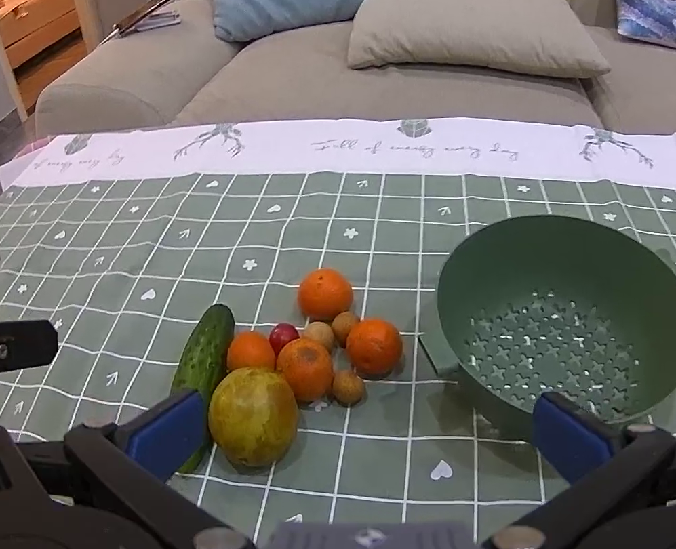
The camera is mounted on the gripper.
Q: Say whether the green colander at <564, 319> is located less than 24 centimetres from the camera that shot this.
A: No.
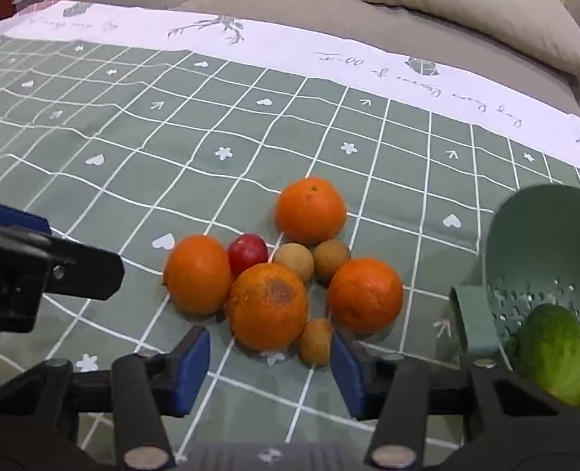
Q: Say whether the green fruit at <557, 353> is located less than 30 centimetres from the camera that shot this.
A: Yes.
